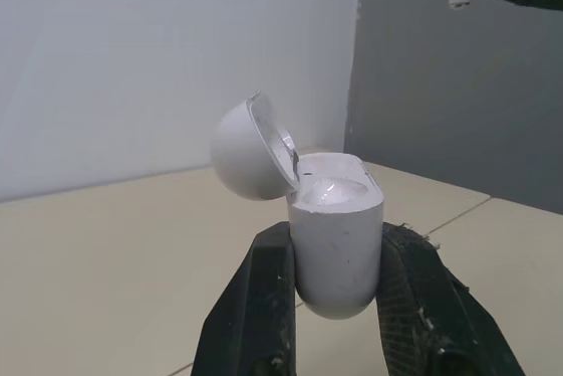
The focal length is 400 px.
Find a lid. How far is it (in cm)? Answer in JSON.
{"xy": [253, 152], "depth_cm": 7.6}
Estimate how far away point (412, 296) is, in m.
0.066
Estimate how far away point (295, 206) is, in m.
0.079
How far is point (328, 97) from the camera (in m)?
0.863
